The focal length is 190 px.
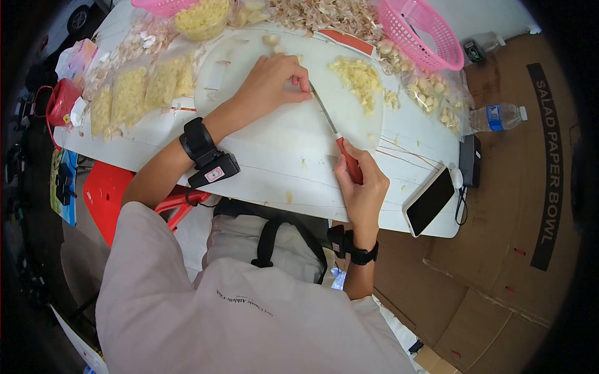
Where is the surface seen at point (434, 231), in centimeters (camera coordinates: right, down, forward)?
(34.0, 10.9, 36.6)

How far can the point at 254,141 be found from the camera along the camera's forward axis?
266mm

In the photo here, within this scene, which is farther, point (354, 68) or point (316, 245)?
point (316, 245)

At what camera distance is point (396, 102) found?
30.9 cm

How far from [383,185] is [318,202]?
0.103 m

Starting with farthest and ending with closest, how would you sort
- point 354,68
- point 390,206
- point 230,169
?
point 390,206 → point 354,68 → point 230,169

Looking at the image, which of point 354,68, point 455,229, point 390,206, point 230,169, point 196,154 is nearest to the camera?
point 196,154

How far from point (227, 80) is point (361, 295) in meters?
0.457

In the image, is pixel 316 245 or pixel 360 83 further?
pixel 316 245

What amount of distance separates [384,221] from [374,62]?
321 millimetres

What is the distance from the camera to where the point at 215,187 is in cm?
27.0

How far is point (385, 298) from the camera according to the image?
0.625 m

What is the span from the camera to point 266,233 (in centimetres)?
35.9

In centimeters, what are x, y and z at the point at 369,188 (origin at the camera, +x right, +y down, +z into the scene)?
(9.6, 0.2, 23.4)

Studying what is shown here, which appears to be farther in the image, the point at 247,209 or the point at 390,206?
the point at 247,209

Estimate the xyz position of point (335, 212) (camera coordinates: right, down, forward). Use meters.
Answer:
(0.066, 0.041, 0.302)

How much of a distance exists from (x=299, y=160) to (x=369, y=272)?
0.244 meters

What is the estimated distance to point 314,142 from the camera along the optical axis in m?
0.286

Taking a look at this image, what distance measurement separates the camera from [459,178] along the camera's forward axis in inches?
13.12

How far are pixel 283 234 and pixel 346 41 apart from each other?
409 millimetres

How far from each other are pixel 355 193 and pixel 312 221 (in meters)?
0.191

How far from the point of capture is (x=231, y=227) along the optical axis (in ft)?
1.279

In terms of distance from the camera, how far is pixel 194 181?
23.3cm
